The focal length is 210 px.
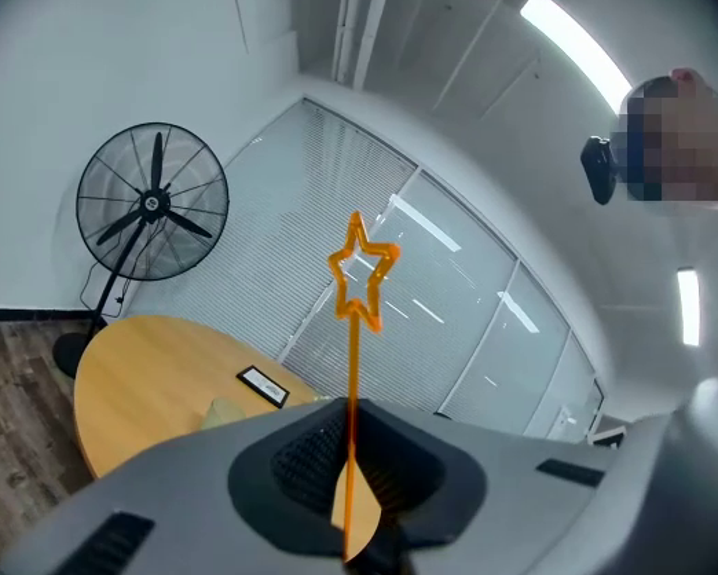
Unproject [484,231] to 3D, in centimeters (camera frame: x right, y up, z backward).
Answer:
(93.8, 42.5, -142.4)

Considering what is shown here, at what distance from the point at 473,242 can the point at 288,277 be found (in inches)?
50.15

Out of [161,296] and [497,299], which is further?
[497,299]

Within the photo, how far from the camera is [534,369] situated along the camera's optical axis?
1.389 m

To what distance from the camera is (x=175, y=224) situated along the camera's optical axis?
83.6 cm

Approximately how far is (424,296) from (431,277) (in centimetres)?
13.4

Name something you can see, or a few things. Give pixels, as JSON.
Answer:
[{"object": "stick", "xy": [352, 350]}]

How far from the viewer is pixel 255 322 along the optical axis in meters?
1.075

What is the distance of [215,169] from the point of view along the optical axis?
0.825 m

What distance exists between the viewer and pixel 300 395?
0.818 m

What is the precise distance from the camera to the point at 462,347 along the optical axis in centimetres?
127.7

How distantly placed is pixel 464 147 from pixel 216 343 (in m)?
2.162

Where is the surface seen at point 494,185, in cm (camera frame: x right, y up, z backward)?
(113.0, 86.6, -150.5)

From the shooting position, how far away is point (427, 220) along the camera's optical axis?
4.394 feet

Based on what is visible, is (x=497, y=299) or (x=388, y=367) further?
(x=497, y=299)

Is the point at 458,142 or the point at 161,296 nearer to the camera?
the point at 161,296

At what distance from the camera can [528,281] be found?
1463 mm

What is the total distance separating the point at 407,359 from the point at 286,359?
715 mm
